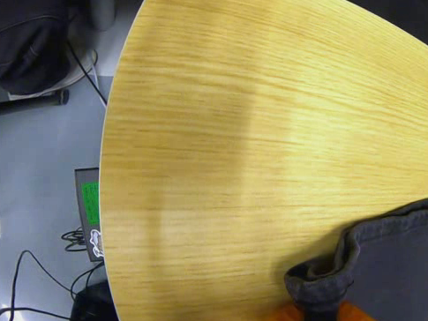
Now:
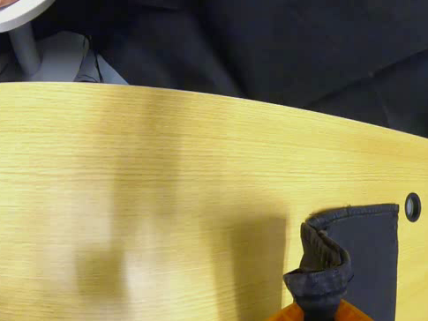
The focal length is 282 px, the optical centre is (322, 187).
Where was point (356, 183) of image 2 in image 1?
out of view
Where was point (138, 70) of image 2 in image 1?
hidden
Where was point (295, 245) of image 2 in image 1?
out of view
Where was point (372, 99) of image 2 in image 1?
out of view
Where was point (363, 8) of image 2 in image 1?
out of view
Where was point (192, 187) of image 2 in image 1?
out of view
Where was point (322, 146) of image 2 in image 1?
out of view
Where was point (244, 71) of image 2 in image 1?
hidden
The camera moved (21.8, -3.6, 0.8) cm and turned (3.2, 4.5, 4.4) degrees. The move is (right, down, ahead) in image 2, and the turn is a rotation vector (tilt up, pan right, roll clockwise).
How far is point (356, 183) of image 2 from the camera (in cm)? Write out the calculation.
In image 1: out of view, so can't triangulate
Depth by eye: about 39.8 cm
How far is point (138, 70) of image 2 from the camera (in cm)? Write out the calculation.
In image 1: hidden, so can't triangulate
Depth by eye: about 71.7 cm
